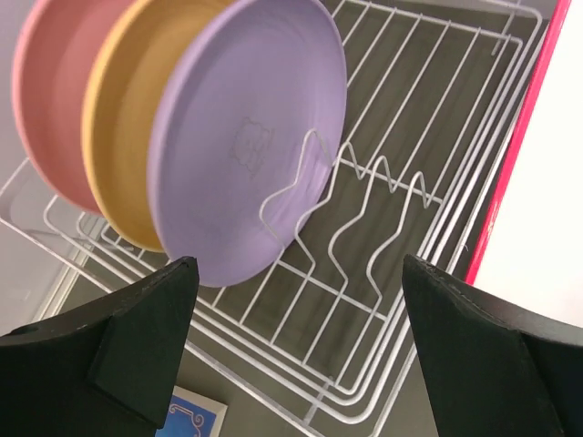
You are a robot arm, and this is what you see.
Counting only the direction the gripper points, the lavender plate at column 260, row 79 is ahead of the jaw tips by 0.126 m.
Centering the tool tip on the lavender plate calls for a sideways translation of 0.025 m to the left.
Compared with the fingertips, the rack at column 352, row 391 sits off to the side by 0.044 m to the right.
